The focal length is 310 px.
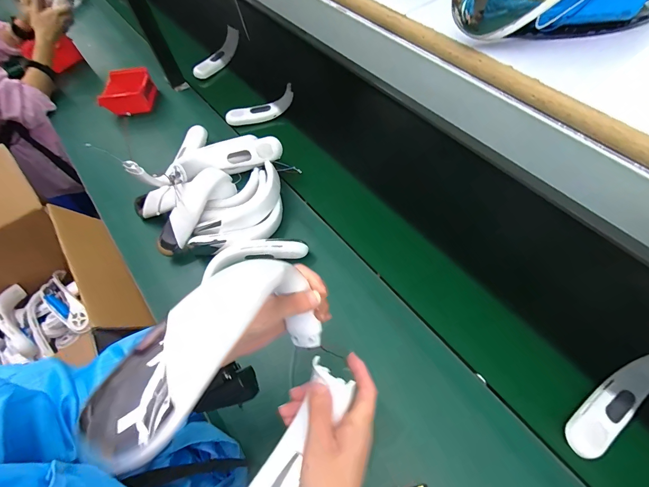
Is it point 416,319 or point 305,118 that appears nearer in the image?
point 416,319

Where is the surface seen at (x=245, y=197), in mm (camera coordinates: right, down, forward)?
(-174, -102, 695)

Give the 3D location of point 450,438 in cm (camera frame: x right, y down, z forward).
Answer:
(19.7, 30.2, 48.8)

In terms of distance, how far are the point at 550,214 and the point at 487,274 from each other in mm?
215

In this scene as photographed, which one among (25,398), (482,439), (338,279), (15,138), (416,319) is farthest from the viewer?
(15,138)

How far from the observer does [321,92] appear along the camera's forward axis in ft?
2.756

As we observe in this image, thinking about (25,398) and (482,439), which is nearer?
(25,398)

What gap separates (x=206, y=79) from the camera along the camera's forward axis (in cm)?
101.8

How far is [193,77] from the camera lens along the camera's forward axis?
1003 millimetres

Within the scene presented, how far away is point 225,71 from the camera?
3.393 feet

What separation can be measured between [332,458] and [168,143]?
39.96 inches

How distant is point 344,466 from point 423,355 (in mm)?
372

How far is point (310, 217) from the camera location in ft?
2.209

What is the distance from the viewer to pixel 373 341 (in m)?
0.627

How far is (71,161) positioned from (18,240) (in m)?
0.577

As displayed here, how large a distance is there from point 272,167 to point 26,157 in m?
0.991

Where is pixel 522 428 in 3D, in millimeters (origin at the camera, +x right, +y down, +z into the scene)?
(295, 275, 468)

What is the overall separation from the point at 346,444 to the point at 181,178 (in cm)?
57.3

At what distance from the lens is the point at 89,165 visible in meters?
1.116

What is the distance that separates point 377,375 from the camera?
599 mm

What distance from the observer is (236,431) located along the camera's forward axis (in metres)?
0.515

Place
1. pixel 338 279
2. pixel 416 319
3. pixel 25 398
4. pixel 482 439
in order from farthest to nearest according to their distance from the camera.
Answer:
pixel 338 279 → pixel 416 319 → pixel 482 439 → pixel 25 398

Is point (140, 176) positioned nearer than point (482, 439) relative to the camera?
No
